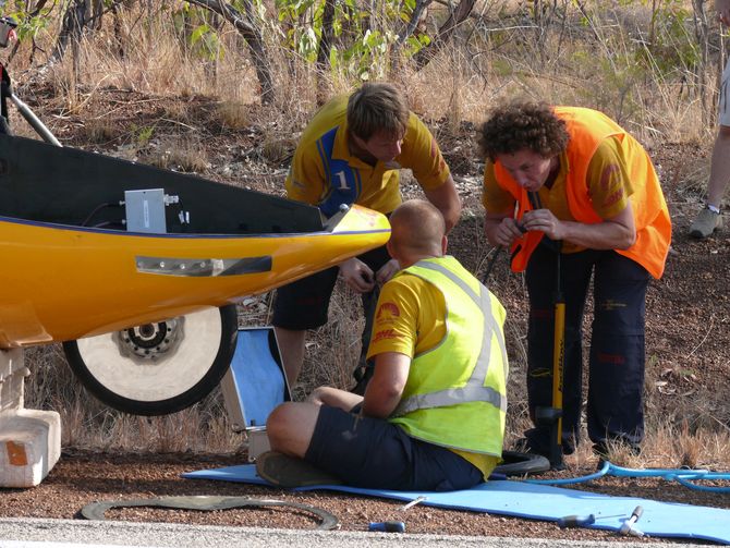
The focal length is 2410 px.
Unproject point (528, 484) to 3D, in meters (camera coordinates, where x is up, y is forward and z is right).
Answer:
(-0.82, 9.40, 0.64)

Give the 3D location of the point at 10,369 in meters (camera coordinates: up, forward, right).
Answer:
(-0.39, 9.78, -1.44)

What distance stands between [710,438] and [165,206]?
3641 millimetres

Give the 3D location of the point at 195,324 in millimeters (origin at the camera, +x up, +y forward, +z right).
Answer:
(-209, 10047, -705)

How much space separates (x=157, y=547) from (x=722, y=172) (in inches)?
334

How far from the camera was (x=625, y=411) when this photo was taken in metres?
10.3

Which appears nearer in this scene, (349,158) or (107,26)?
(349,158)

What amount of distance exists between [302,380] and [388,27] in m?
5.93

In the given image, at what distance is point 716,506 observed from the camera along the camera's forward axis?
29.6ft

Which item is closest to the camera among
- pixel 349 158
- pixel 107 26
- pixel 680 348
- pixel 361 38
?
pixel 349 158

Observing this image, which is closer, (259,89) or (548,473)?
(548,473)

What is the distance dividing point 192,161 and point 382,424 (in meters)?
8.94

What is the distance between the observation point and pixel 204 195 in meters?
9.74

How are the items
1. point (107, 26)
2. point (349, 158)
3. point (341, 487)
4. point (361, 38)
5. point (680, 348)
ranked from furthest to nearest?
point (107, 26) > point (361, 38) > point (680, 348) > point (349, 158) > point (341, 487)

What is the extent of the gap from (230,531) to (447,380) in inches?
61.9

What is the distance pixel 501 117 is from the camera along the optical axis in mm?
9641

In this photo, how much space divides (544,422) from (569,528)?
209 centimetres

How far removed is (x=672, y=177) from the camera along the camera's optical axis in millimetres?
17844

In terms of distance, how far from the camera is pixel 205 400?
1471 centimetres

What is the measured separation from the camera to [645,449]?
1073cm

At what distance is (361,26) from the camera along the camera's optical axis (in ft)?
66.1

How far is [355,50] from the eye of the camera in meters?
18.7

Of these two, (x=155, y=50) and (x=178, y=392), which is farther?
(x=155, y=50)
